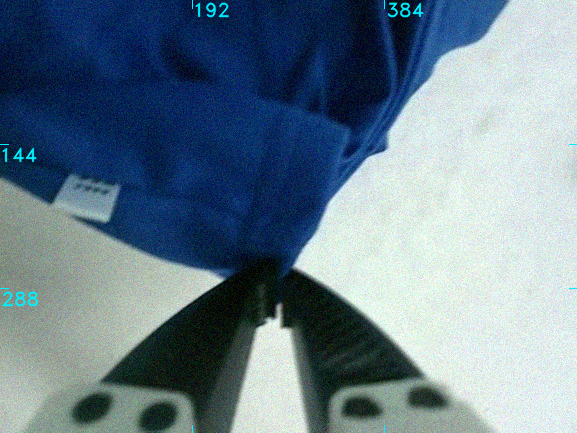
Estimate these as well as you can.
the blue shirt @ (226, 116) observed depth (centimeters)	13.3
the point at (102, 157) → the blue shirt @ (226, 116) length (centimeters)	4.4
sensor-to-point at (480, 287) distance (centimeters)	16.9
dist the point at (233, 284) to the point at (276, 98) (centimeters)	6.1
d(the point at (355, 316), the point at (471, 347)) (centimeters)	10.3
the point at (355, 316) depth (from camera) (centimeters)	10.6
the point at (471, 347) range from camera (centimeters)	18.2
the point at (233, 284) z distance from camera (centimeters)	12.1
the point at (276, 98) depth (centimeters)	13.2
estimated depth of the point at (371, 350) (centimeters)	9.3
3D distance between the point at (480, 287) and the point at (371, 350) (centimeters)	9.6
